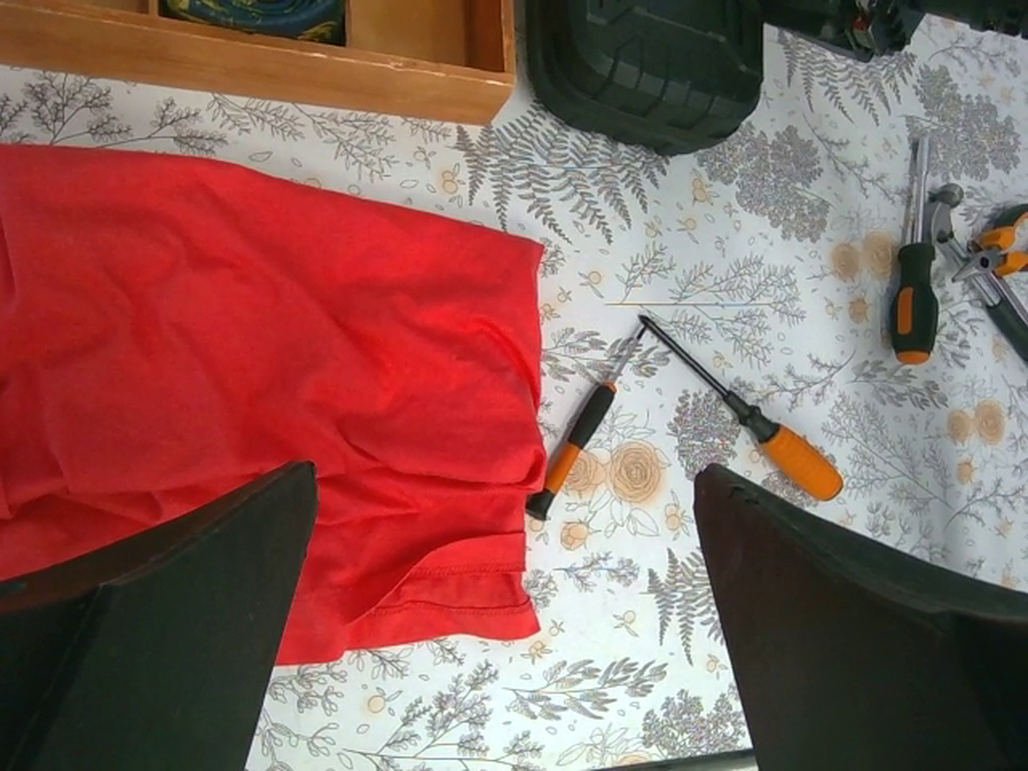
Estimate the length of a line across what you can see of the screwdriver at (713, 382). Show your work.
Real span ≈ 18.4 cm
Edge pixels: (640, 316), (836, 494)
Span in the image = √((836 - 640)² + (494 - 316)²) = 265 px
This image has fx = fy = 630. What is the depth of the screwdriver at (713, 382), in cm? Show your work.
Distance = focal length × real span / span in the image = 630 × 18.4 / 265 = 43.7 cm
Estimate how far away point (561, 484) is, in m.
0.37
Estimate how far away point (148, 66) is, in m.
0.30
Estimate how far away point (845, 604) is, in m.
0.08
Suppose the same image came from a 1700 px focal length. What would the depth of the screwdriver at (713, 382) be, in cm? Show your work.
Distance = focal length × real span / span in the image = 1700 × 18.4 / 265 = 118.0 cm
